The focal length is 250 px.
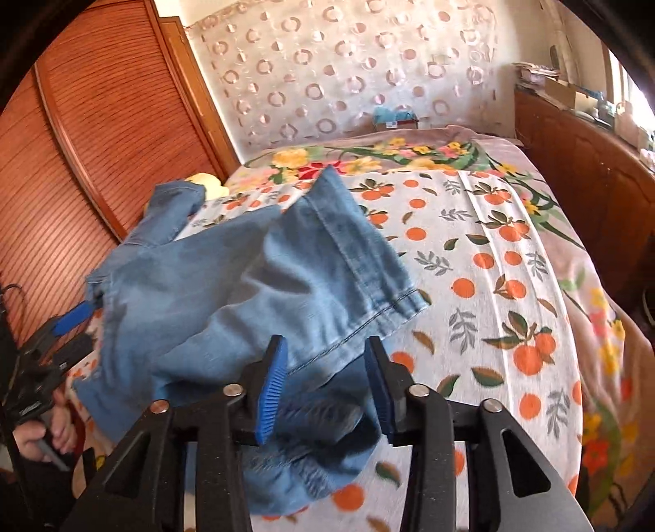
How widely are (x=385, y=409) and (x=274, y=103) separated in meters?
2.218

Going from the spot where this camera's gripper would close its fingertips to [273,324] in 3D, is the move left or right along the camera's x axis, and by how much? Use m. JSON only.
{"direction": "left", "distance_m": 0.032}

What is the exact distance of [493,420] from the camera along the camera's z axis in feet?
0.187

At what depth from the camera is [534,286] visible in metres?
0.191

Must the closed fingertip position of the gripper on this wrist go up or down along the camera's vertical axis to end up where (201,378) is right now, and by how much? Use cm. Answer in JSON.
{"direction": "down", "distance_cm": 2.5}

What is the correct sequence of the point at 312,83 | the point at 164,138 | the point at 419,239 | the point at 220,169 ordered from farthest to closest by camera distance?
the point at 312,83 > the point at 220,169 > the point at 164,138 > the point at 419,239

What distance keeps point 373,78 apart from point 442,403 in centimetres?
205.5

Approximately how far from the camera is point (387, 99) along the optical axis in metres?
1.530

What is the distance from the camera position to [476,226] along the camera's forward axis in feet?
0.859

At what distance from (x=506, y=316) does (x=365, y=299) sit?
5.36 inches

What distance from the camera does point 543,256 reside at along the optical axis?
210 mm

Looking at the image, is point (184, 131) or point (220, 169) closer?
point (184, 131)

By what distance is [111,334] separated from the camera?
224mm

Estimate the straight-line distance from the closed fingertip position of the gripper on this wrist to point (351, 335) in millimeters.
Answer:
30

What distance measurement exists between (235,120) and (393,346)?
2.331m

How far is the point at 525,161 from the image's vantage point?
2.626 ft

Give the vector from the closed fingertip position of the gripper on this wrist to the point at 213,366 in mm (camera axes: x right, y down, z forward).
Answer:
(-68, 16, 8)

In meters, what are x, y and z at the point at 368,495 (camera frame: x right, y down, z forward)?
(0.029, 0.145, 0.123)

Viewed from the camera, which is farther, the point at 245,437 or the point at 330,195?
the point at 330,195

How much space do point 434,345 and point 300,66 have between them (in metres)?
2.076

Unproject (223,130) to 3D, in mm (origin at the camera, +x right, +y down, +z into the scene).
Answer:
(-880, -1288, 1820)

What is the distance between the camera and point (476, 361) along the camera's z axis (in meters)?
0.167

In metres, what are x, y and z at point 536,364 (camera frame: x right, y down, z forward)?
(0.172, 0.071, 0.146)

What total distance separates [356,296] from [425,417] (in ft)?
0.350

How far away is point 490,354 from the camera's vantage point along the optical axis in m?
0.167

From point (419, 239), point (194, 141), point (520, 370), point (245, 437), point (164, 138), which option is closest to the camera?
point (245, 437)
